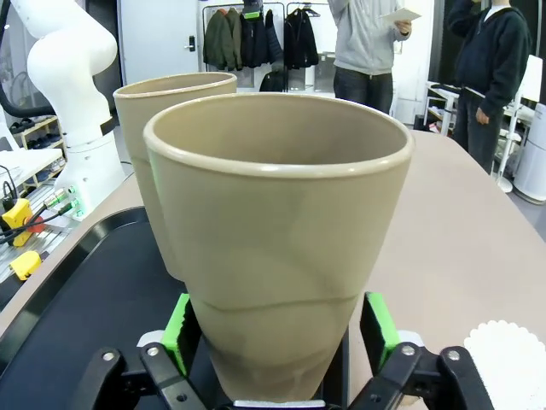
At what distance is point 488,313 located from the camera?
21.4 cm

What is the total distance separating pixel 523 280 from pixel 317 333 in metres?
0.279

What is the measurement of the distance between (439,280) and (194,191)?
0.260 meters

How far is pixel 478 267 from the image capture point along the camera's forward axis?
10.37 inches

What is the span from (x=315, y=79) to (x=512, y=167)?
8.483 feet

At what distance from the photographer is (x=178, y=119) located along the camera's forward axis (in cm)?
10.4

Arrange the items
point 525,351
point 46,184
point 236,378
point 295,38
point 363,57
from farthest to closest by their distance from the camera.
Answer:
1. point 295,38
2. point 363,57
3. point 46,184
4. point 525,351
5. point 236,378

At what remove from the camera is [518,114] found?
7.152ft

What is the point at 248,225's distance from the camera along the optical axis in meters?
0.068

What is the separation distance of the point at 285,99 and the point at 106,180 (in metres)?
0.563

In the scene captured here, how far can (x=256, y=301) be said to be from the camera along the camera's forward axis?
0.279 feet

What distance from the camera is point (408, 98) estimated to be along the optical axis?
362.9cm

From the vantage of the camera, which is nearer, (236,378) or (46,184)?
(236,378)

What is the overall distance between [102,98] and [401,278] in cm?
59.0

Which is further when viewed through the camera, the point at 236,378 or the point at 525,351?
the point at 525,351

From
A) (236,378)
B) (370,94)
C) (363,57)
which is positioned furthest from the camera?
(370,94)

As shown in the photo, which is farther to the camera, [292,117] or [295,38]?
[295,38]

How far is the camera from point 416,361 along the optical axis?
3.46 inches

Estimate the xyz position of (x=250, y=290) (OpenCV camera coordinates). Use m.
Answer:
(-0.007, 0.021, 0.083)

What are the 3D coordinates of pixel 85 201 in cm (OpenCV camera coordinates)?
(-38.6, -2.5, 55.2)

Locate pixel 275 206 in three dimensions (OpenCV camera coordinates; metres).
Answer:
(0.000, -0.002, 0.065)

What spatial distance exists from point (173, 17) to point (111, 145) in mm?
3710

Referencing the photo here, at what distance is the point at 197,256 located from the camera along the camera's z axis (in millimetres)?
82
